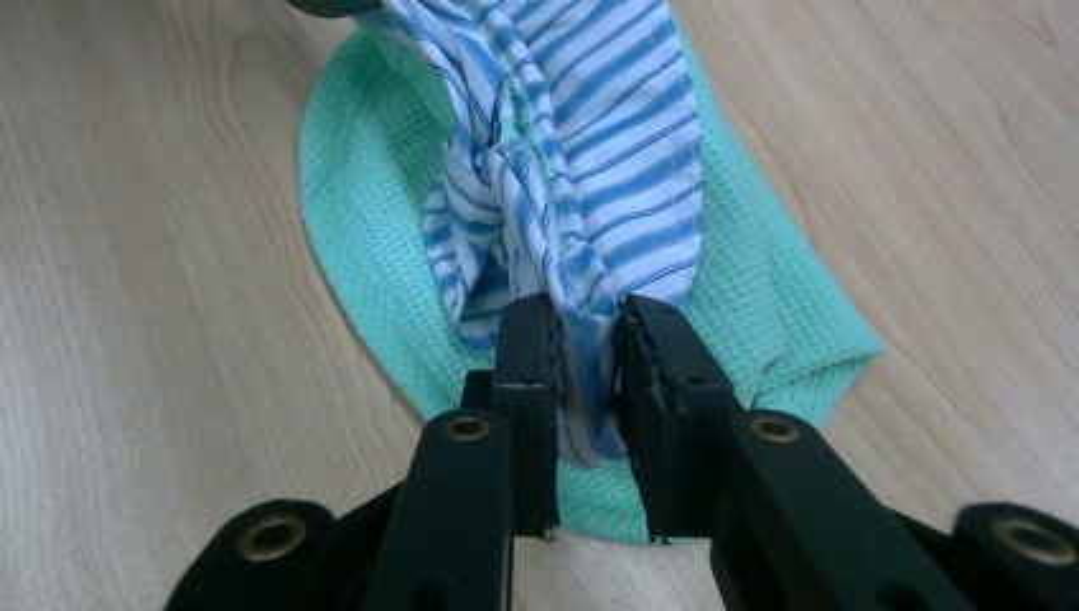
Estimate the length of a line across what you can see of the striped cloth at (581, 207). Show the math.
Real span: about 7.0 cm
Endpoints: (429, 249), (697, 177)
Span in the image = sqrt((697 - 429)^2 + (249 - 177)^2) = 278 px
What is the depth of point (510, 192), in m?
0.096
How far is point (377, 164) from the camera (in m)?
0.157
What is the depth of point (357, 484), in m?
0.131
